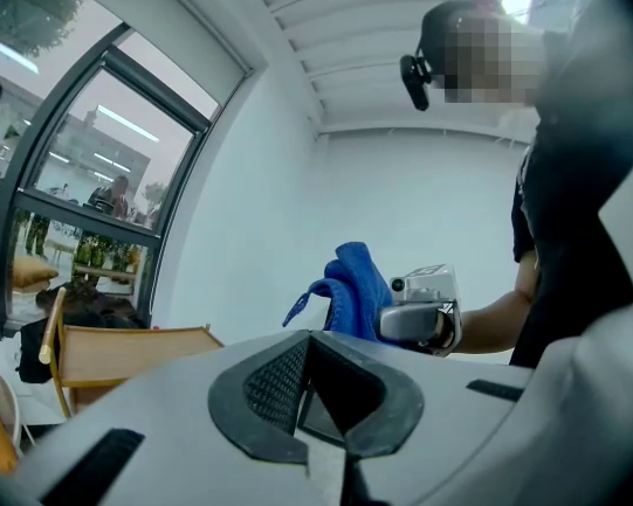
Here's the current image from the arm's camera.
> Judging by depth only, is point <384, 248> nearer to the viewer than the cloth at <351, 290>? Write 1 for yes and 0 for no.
0
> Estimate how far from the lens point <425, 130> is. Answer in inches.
approximately 59.0 inches
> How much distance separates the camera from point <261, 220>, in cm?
approximately 125.4 centimetres
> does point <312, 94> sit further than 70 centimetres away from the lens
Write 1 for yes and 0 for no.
1
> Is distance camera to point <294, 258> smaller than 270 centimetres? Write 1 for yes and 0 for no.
1
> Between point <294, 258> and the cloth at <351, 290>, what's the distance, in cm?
approximately 155.0 centimetres
